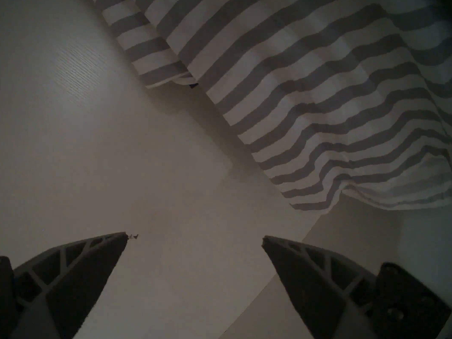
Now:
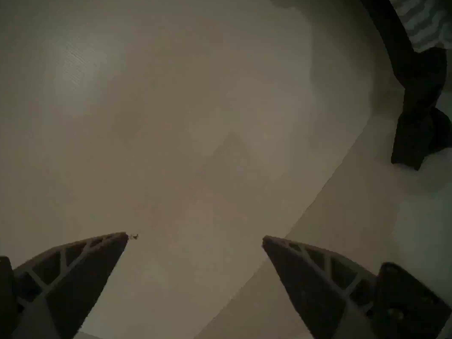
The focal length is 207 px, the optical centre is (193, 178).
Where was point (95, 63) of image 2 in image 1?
[113, 88]
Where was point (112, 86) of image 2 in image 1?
[130, 110]
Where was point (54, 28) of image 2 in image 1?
[70, 51]
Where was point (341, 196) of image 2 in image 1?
[348, 210]
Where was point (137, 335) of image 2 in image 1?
out of view
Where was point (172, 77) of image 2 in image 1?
[188, 101]
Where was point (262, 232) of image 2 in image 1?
hidden
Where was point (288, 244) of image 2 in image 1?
on the gripper
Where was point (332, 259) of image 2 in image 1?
on the gripper
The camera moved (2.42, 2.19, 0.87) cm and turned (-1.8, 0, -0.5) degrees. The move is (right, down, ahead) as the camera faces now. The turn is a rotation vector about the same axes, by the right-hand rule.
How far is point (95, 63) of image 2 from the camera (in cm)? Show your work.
Same point in image 1: (113, 88)
Lens distortion: too large to triangulate
Estimated depth: about 26.1 cm
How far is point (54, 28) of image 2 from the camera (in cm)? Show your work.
Same point in image 1: (70, 51)
Lens distortion: too large to triangulate
Estimated depth: about 23.0 cm
